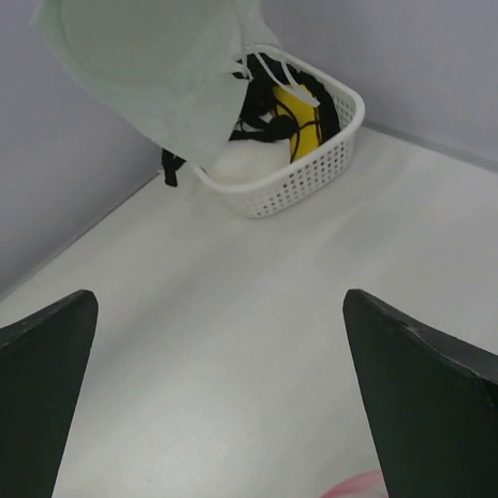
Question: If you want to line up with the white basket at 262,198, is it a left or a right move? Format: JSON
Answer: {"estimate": "right"}

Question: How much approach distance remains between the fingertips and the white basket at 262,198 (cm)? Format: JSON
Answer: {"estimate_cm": 31.6}

